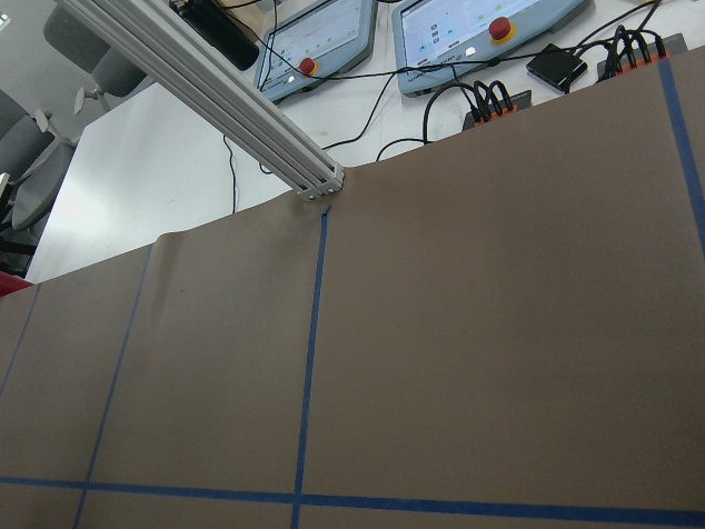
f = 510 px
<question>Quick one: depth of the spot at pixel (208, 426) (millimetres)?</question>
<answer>645 mm</answer>
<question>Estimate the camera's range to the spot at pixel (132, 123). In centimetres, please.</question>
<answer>146.8 cm</answer>
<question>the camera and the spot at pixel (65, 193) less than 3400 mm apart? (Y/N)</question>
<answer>Y</answer>
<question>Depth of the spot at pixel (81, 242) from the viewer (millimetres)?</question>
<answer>1342 mm</answer>
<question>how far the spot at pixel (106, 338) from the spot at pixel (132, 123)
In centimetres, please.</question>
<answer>82.0 cm</answer>
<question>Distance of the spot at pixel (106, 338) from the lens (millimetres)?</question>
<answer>874 mm</answer>
